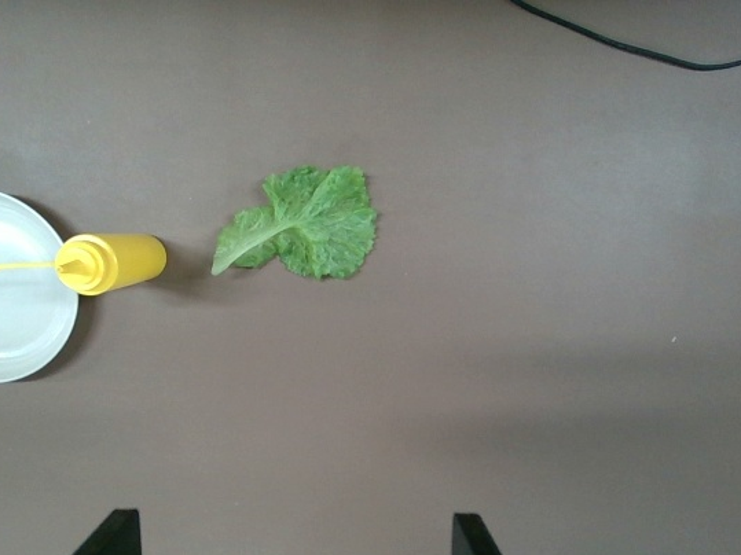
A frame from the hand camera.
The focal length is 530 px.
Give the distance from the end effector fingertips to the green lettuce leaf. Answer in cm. ~39.8 centimetres
